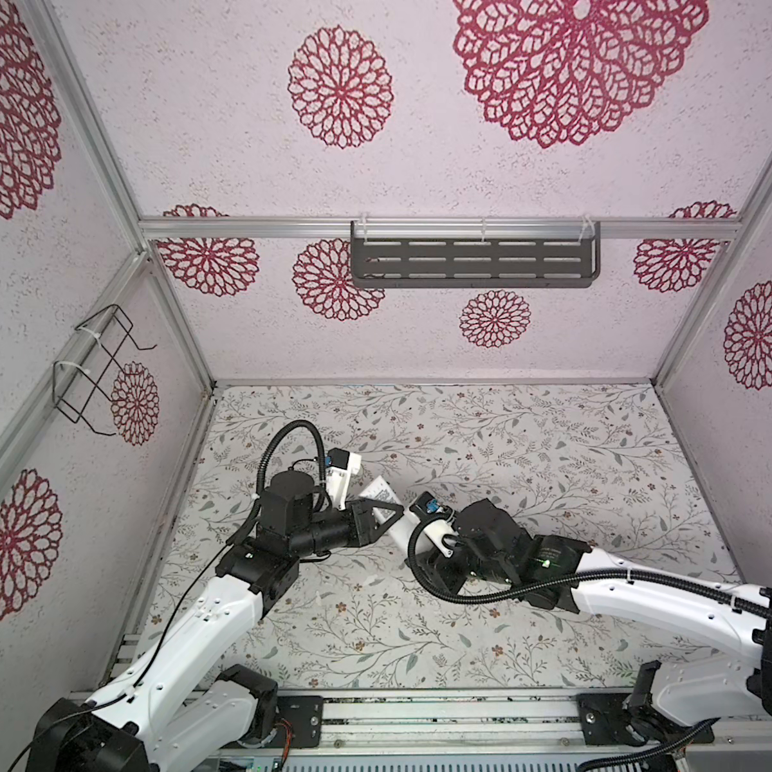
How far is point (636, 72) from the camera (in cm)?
76.8
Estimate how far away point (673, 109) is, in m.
0.81
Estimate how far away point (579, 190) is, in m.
0.91
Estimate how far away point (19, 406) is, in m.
0.68
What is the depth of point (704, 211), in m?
0.94
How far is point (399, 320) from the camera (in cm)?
114.4
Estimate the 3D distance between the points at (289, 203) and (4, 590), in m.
0.78
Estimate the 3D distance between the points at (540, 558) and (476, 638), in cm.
33.7
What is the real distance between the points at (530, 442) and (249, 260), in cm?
74.1
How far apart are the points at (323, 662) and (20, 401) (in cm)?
61.2
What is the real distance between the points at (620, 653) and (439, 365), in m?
0.76
